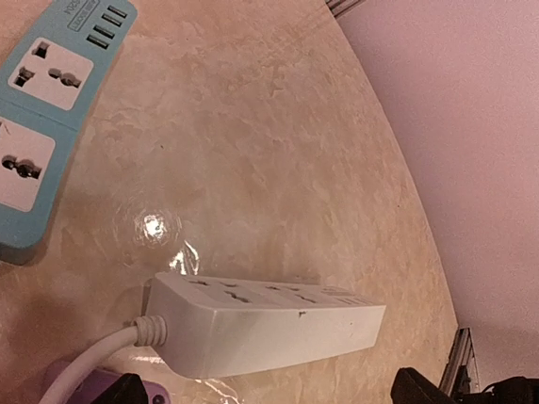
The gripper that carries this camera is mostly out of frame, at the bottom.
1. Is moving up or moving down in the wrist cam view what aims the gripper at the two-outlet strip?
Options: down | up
up
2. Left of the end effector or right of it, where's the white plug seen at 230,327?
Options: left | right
left
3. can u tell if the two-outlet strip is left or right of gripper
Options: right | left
left
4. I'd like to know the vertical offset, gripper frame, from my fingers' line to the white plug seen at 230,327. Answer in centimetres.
Up by 0.1 centimetres
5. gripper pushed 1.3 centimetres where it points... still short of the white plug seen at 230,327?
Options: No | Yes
Yes
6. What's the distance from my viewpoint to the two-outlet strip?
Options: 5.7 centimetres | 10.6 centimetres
10.6 centimetres
